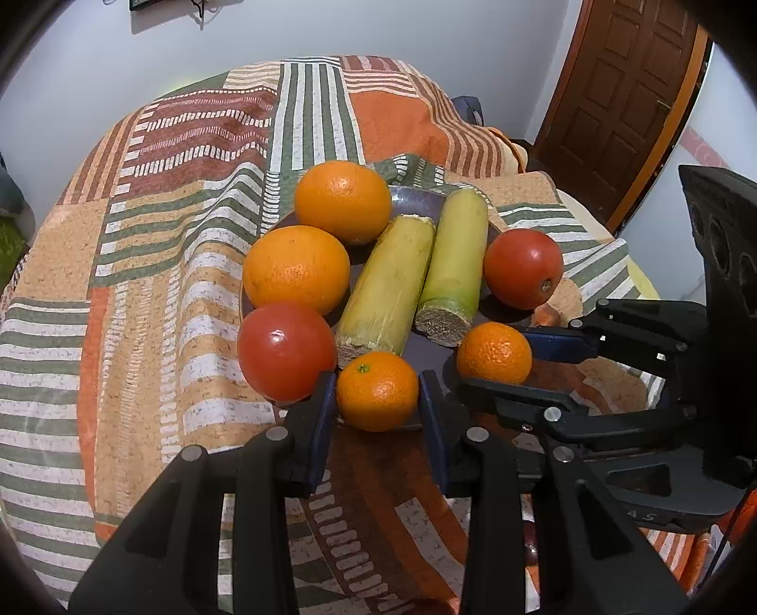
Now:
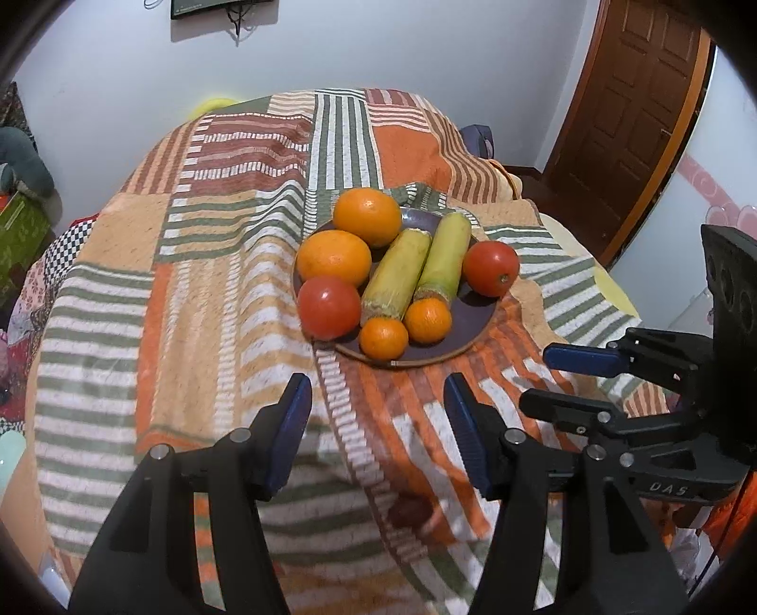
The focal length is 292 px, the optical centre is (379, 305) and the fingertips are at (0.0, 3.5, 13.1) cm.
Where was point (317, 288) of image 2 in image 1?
[264, 326]
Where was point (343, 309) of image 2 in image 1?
[306, 356]
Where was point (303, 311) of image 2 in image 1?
[246, 365]
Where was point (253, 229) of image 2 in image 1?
[193, 232]
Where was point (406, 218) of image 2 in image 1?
[397, 200]
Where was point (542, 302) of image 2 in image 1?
[582, 308]
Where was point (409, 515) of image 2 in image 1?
out of view
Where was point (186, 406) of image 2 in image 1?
[129, 486]
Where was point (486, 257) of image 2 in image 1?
[519, 254]
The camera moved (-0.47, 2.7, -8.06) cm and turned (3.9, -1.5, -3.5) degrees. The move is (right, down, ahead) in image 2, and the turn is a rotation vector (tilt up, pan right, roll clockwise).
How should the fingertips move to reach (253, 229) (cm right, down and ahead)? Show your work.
In image 1: (193, 232)
Lens distortion: too large to triangulate
Depth by eye ~ 27.3 cm
Right of the camera ~ -13.0 cm
Down from the camera ~ -7.8 cm
Offset = (right, down, depth) - fingertips = (-13.0, -7.8, 27.3) - (0.0, 3.5, 13.1) = (-13.0, -11.3, 14.2) cm
Would the fingertips close on that exact spot? no
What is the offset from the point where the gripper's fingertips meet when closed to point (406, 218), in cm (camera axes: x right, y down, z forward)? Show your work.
In image 1: (397, 200)
Lens distortion: small
Corrected for the turn = (397, 200) rotated by (-3.9, 1.5, 3.5) degrees = (410, 223)
Parallax in y = 223 - 218 = 5 px, too small to triangulate
Depth by eye ~ 31.7 cm
Right of the camera ~ 3.0 cm
Down from the camera ~ -9.7 cm
Offset = (right, down, depth) - fingertips = (3.0, -9.7, 31.7) - (0.0, 3.5, 13.1) = (3.0, -13.2, 18.6) cm
Would the fingertips close on that exact spot? no
